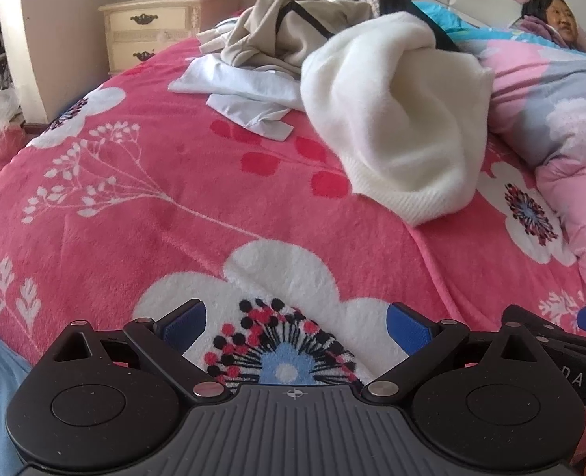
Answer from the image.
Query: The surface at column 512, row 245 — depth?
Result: About 31.5 centimeters.
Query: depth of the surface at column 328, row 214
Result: About 30.6 centimeters.
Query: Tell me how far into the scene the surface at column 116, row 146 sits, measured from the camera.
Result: About 31.6 centimeters.
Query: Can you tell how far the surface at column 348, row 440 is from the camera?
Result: About 4.4 centimeters.
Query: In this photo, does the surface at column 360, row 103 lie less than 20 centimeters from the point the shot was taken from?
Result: No.
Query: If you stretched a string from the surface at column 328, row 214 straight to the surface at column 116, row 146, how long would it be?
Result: About 27.9 centimeters.
